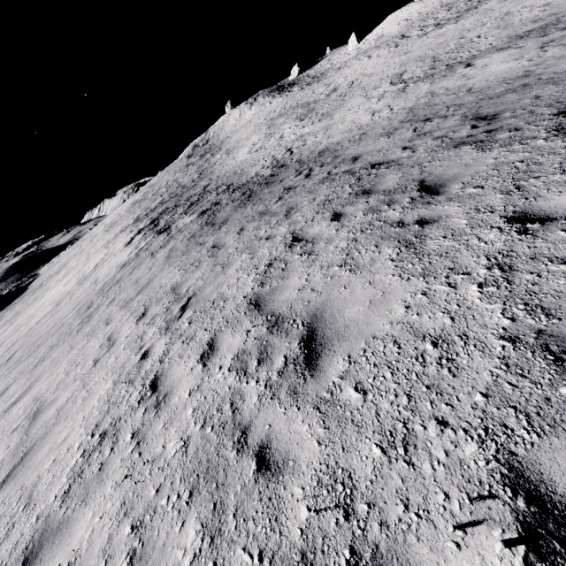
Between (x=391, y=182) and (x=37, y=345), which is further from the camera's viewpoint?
(x=37, y=345)

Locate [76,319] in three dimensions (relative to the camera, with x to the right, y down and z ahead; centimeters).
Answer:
(-839, 149, 1150)

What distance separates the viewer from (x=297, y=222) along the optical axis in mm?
7617

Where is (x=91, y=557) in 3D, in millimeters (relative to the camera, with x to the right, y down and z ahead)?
(-1886, 2704, 2787)

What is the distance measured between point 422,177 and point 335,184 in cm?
317

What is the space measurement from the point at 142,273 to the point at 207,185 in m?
20.0

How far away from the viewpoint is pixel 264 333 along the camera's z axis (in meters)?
4.27

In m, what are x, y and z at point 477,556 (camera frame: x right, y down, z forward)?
(1.08, 1.53, 1.58)

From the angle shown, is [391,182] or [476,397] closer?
[476,397]

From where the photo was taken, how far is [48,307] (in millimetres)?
18172

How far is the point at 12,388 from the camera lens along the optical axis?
8.90m

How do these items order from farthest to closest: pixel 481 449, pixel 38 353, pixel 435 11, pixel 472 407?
pixel 435 11
pixel 38 353
pixel 472 407
pixel 481 449

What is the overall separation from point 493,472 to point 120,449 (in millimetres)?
4229

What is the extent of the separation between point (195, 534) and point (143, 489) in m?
1.02

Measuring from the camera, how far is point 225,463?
9.41 ft

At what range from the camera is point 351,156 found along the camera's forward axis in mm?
11195

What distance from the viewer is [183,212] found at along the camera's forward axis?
2055 cm

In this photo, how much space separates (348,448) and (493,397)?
3.92 ft

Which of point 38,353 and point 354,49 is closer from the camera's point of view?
point 38,353

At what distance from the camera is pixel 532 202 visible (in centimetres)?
374

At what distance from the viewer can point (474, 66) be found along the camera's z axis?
1423 centimetres

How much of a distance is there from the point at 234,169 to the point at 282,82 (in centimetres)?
5442

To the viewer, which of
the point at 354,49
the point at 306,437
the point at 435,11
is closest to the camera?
the point at 306,437
